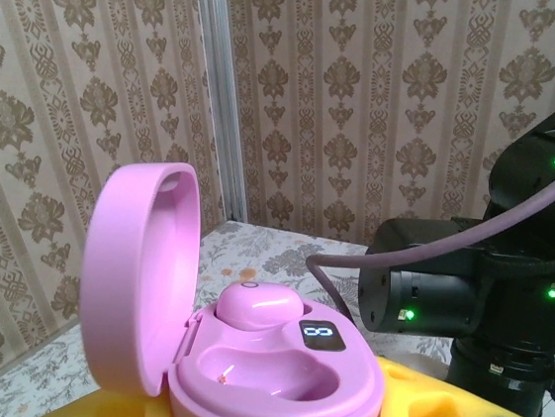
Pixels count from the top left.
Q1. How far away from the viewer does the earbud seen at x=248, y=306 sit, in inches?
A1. 3.4 inches.

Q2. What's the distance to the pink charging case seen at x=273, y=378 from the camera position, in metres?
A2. 0.071 metres.

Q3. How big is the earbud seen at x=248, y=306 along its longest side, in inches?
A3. 0.8 inches.

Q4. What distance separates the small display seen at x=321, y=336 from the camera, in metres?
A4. 0.081 metres.

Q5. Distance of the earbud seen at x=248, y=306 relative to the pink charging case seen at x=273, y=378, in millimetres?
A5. 20 millimetres.

